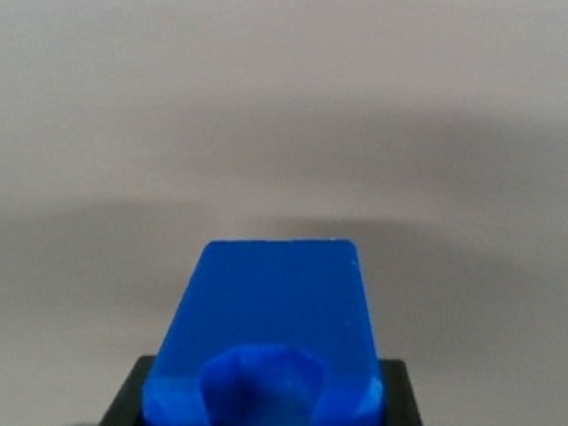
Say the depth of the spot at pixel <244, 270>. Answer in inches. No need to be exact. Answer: Approximately 7 in.
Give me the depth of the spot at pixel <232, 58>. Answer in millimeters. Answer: Approximately 264 mm.
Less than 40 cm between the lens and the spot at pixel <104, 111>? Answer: Yes.
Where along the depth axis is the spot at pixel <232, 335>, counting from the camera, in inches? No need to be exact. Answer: Approximately 6 in.
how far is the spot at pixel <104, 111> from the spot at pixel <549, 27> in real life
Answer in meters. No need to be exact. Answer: Approximately 0.18 m.
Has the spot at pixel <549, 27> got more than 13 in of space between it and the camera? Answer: No.
